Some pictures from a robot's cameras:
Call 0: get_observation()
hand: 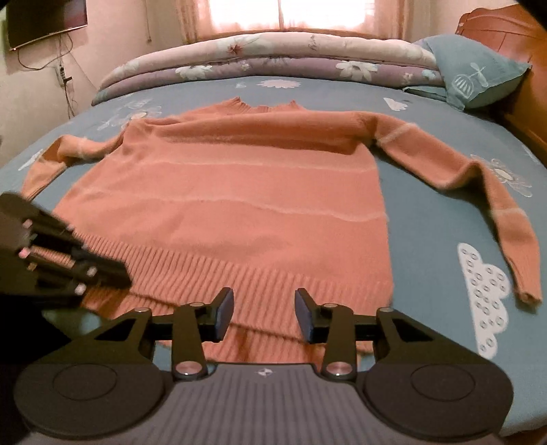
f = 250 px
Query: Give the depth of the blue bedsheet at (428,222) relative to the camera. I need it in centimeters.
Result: About 25.3 centimetres from the camera.
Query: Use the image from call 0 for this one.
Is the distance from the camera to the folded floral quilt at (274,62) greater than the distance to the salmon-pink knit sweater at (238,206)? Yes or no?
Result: Yes
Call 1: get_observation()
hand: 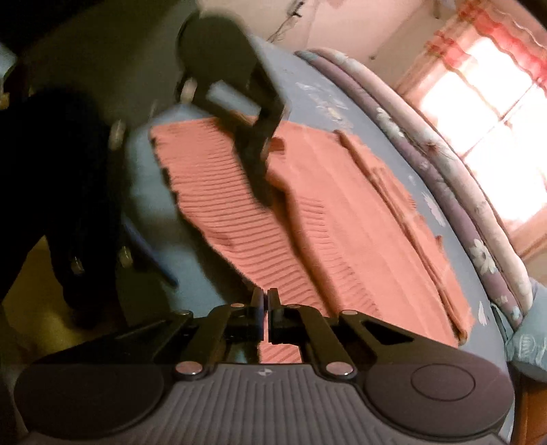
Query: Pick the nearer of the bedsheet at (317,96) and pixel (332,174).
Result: Looks like pixel (332,174).
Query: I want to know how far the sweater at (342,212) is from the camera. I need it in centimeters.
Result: I'd say 33.2 centimetres.
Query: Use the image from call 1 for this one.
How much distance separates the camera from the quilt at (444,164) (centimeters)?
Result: It's 84.4 centimetres away.
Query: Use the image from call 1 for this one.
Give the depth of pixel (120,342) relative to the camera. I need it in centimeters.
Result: 6.2 centimetres from the camera.
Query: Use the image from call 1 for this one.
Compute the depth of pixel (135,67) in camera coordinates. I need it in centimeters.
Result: Maybe 7.5 centimetres.
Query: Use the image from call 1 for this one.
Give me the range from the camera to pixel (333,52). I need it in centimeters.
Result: That's 113.5 centimetres.
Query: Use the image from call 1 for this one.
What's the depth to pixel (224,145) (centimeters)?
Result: Looks like 27.4 centimetres.
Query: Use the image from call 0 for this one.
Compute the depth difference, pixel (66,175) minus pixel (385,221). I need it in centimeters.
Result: Approximately 18.1 centimetres.
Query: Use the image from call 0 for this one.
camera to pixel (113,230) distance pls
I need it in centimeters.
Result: 26.6 centimetres, roughly.
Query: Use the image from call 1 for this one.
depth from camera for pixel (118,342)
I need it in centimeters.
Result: Around 6.1 centimetres.
